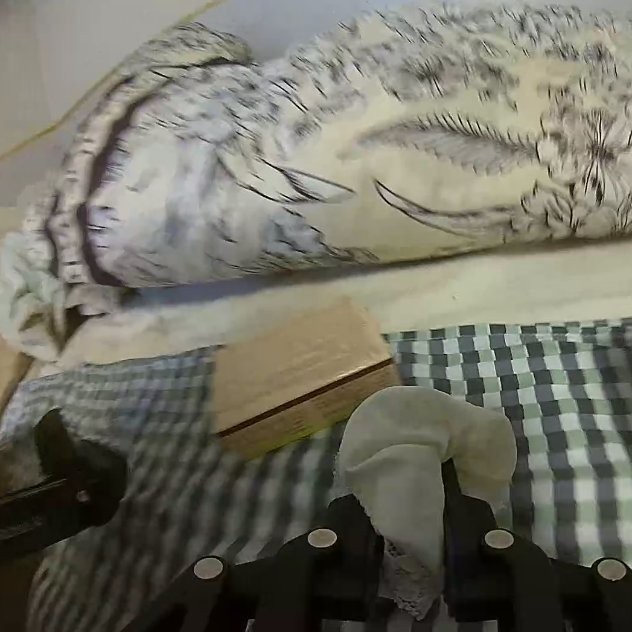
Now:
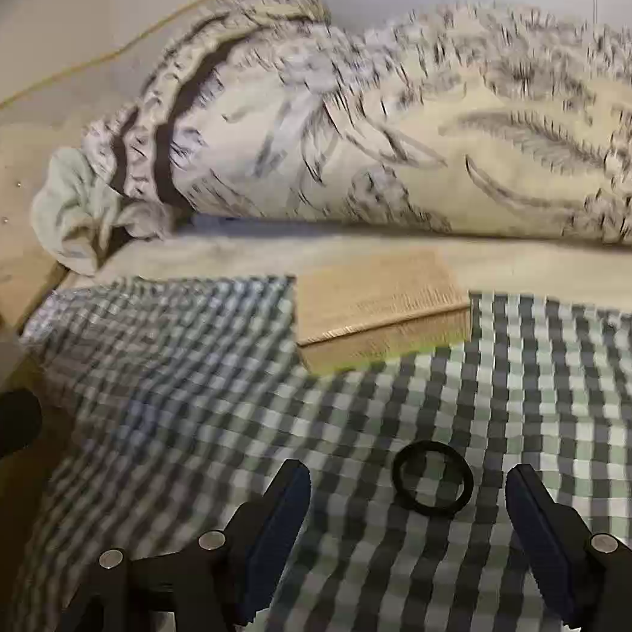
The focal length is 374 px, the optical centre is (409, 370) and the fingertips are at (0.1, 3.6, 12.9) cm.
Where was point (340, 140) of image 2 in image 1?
[241, 191]
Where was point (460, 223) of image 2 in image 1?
[386, 253]
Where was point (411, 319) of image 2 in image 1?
[327, 387]
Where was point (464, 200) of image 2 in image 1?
[382, 228]
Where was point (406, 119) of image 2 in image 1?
[303, 152]
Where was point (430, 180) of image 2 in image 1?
[340, 215]
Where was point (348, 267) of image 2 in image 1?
[264, 333]
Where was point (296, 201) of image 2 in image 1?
[213, 264]
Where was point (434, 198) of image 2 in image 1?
[349, 233]
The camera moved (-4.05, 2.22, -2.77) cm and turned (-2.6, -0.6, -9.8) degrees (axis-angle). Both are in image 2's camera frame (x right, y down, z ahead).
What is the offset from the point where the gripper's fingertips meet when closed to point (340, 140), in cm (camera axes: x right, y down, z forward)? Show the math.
In image 1: (241, 191)
Lens distortion: too large to triangulate
Depth by eye: about 24.8 cm
Right of the camera: about -5.4 cm
Down from the camera: about -17.9 cm
Offset = (right, down, depth) - fingertips = (-5.4, -17.9, 24.8) - (0.1, 3.6, 12.9) = (-5.5, -21.5, 11.9) cm
Between the fingers? no
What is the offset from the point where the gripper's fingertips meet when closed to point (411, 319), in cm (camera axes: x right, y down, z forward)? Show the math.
In image 1: (327, 387)
Lens distortion: small
Without the rotation = (327, 387) rotated by (2.6, 0.6, 9.8) degrees = (331, 356)
Shift in x = 331 - 411 = -80 px
Pixels from centre = 331 - 409 = -78 px
Depth = (focal length * move right - pixels from centre * move ahead) / shift = (374 * (-4.05) - (-78) * (-2.77)) / (-80) = (-1514.7 - 216.06) / (-80) = -1730.76 / (-80) = 21.6 cm
Right of the camera = (x - centre x) * depth / focal length = (411 - 409) * 21.6 / 374 = 0.1 cm
Down from the camera = (y - centre y) * depth / focal length = (319 - 370) * 21.6 / 374 = -2.9 cm
Offset = (right, down, depth) - fingertips = (0.1, -2.9, 21.6) - (0.1, 3.6, 12.9) = (0.0, -6.5, 8.7) cm
Between the fingers? no
